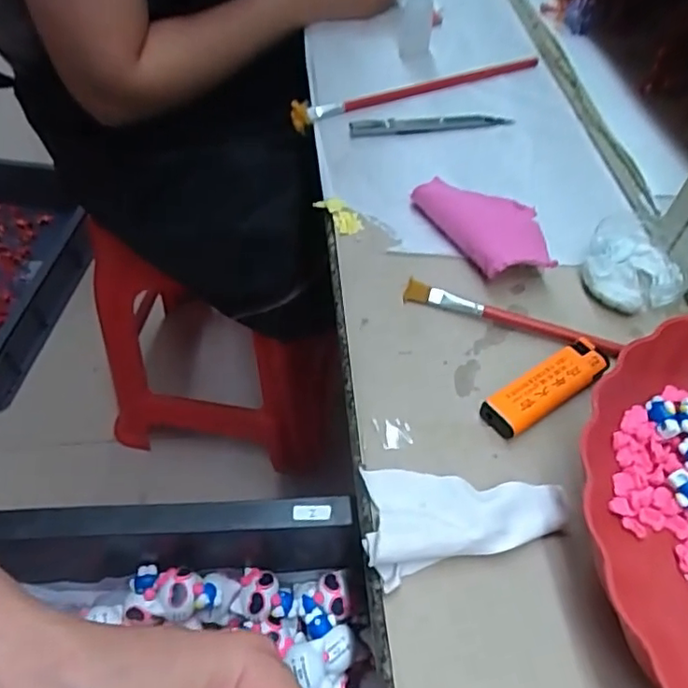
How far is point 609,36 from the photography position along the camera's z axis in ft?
1.851

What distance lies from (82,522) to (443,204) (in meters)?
0.295

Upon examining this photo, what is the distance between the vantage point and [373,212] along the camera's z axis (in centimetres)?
42.3

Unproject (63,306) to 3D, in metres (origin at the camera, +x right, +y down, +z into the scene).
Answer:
(-0.598, -0.081, 1.266)

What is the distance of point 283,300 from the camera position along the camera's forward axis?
0.681m

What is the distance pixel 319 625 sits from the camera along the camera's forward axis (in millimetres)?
324

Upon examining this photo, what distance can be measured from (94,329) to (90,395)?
148 millimetres

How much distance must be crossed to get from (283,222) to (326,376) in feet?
1.052

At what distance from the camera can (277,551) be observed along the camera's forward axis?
0.345m

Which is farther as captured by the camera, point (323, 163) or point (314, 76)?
point (314, 76)

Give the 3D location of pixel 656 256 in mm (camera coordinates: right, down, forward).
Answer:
(207, -58, 393)

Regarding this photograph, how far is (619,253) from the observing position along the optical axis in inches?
15.42

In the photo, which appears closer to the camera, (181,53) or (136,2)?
(136,2)

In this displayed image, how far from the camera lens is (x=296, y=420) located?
0.978 metres

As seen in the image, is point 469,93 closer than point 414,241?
No

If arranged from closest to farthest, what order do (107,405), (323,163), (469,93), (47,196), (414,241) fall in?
(414,241) < (323,163) < (469,93) < (107,405) < (47,196)

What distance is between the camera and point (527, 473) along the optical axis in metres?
0.295

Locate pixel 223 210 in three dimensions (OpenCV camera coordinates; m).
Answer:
(-0.132, -0.146, 0.651)

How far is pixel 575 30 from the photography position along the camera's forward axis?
22.67 inches

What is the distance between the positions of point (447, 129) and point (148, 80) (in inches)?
10.80

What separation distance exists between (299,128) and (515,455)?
0.321 meters

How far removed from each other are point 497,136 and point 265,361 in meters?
0.525

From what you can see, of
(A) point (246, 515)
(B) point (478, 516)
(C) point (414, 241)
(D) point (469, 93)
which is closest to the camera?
(B) point (478, 516)
